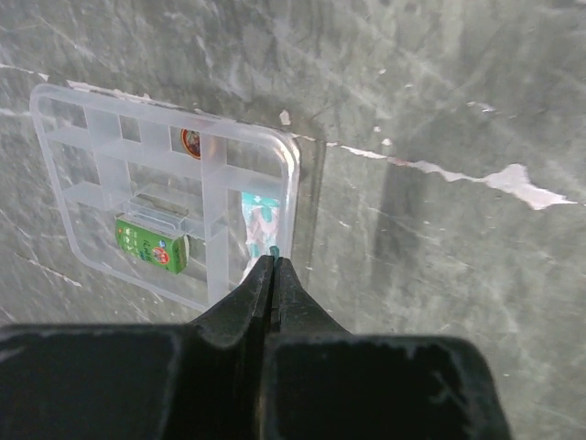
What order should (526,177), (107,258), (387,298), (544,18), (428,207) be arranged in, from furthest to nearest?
(107,258), (387,298), (428,207), (526,177), (544,18)

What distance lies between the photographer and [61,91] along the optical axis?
0.260 meters

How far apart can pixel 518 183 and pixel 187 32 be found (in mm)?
199

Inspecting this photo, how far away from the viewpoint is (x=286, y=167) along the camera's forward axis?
20.8 cm

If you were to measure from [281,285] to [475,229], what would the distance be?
137 millimetres

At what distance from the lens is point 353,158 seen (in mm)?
204

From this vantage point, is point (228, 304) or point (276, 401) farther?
point (228, 304)

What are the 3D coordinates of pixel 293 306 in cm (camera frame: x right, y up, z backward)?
(0.0, -2.1, -9.1)

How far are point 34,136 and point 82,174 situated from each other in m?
0.056

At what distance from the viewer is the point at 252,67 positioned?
0.665ft

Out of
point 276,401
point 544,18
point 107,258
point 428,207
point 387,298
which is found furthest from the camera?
point 107,258

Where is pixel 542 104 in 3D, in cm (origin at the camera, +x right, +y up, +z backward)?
(11.2, 5.2, -15.8)

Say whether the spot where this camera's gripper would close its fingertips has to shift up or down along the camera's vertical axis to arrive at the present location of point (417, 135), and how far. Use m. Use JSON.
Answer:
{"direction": "up", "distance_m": 0.064}

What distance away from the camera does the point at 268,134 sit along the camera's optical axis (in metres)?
0.211

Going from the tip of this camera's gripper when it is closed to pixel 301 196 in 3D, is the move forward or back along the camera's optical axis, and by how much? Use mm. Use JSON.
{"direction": "forward", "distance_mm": 81}

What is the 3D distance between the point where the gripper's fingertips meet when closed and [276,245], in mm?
93

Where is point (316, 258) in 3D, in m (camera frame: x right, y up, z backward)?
(0.017, -0.025, -0.249)

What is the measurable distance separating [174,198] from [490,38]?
0.731 feet

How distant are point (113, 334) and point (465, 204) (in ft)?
0.638

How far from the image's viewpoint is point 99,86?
25.4cm

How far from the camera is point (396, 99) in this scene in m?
0.181

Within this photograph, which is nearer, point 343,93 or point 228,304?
point 228,304

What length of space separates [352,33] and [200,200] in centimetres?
15.5

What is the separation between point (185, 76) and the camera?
22.2 centimetres

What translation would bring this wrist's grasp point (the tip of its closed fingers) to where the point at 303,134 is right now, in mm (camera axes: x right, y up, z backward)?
(6, 70, -61)

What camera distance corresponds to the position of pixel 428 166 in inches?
7.49

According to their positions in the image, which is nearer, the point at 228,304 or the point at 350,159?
the point at 228,304
